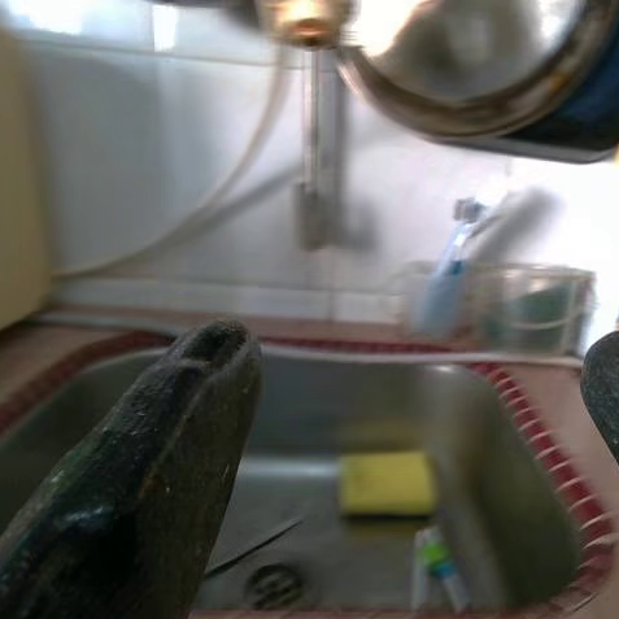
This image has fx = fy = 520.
The estimate for the length of the yellow sponge is 3.8 inches.
The real-world distance between the yellow sponge near (387, 483) and the round drain near (274, 587) is approximately 5.8 inches.
Given the yellow sponge and the round drain, the farther one from the lens is the yellow sponge.
The yellow sponge measures 2.6 inches across.
